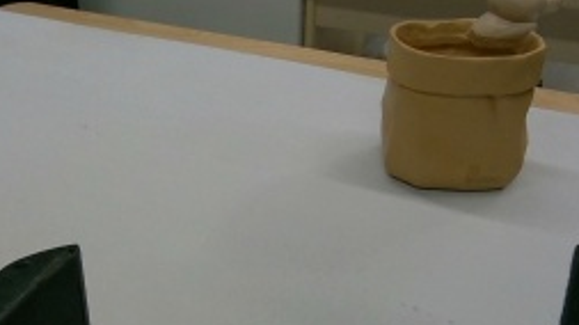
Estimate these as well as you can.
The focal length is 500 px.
How wide is the tan pot at column 456, row 99, for grasping purposes, in meters?
=> 0.070 metres.
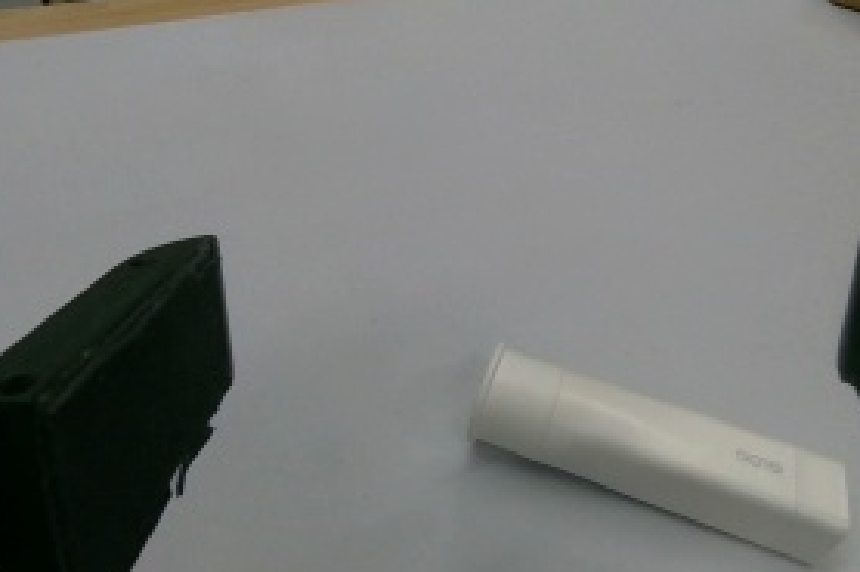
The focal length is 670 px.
How wide is the white tube at column 679, row 459, for grasping purposes, in meters?
=> 0.024 metres.
